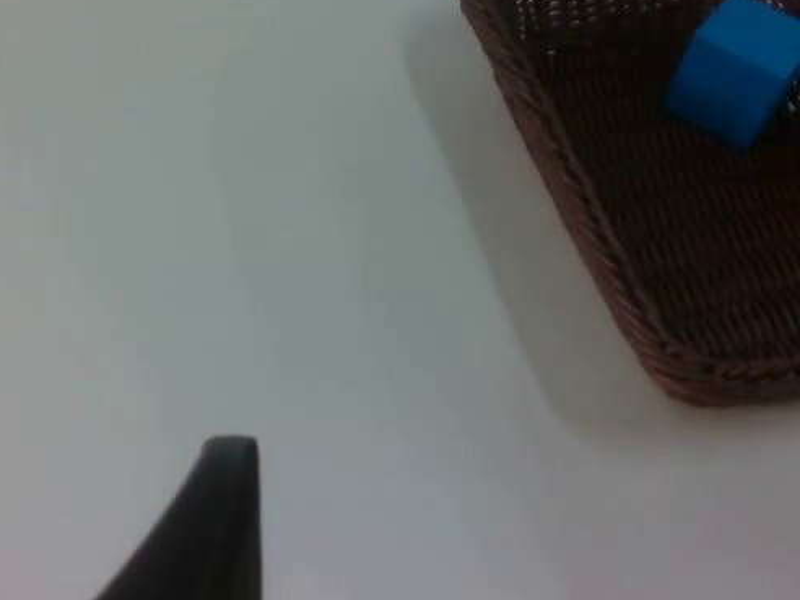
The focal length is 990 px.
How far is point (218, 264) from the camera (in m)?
0.496
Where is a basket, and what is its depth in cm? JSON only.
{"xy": [558, 178], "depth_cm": 45.4}
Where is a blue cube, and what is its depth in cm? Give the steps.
Location: (732, 69)
Opposite edges: (708, 131), (772, 5)
Span in pixels = √((772 - 708)² + (131 - 5)²) = 141 px
Physical span ≈ 7.0 cm
Depth = focal length × physical span / span in pixels = 990 × 7.0 / 141 = 49.1 cm
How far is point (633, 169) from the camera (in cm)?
51.8
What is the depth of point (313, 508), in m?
0.412
